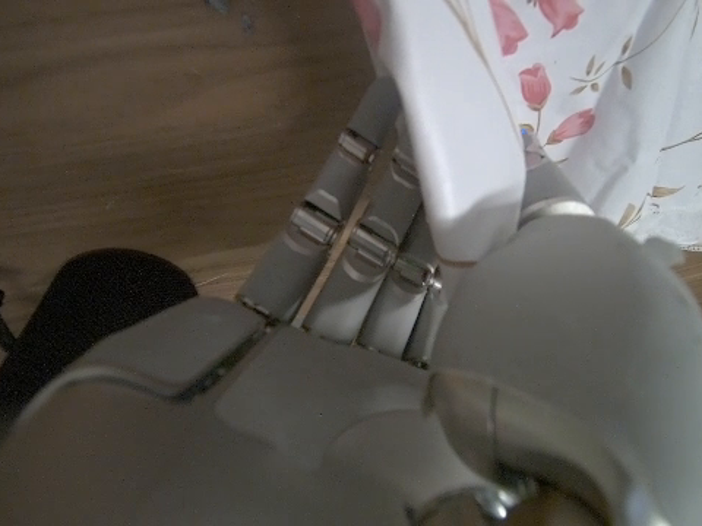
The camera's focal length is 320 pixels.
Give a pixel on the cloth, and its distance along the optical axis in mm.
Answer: (635, 110), 173 mm
